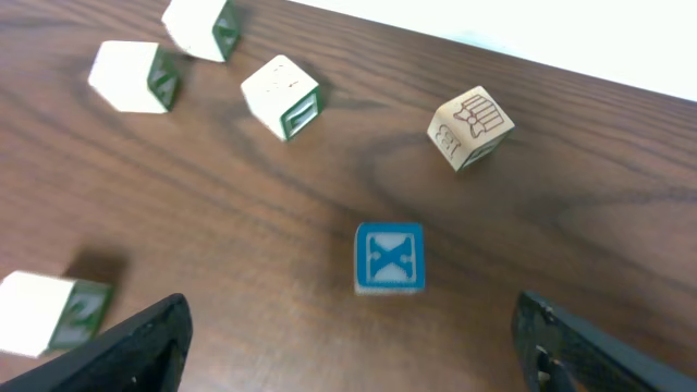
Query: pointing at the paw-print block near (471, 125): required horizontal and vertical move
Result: right: 6.5 cm, up: 2.7 cm
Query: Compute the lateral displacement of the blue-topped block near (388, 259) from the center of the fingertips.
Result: right: 1.9 cm
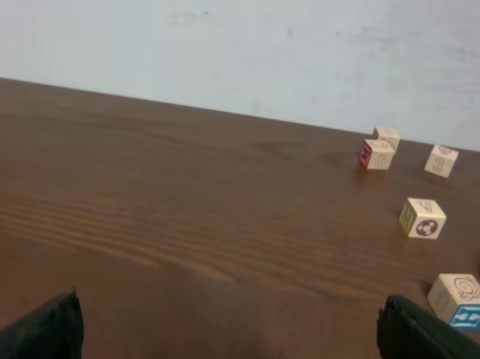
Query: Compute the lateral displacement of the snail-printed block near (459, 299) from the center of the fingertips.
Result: right: 16.9 cm
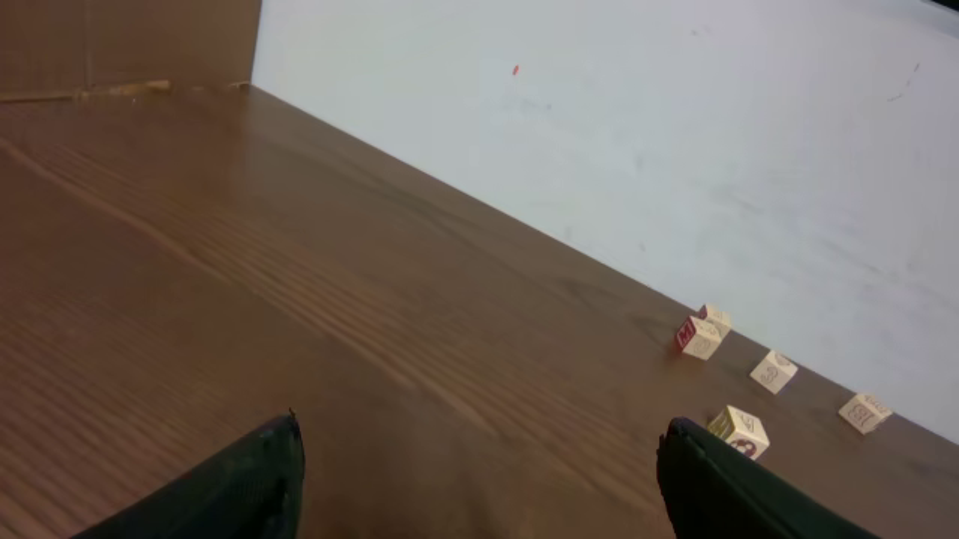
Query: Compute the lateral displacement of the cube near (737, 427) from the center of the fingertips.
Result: right: 20.0 cm
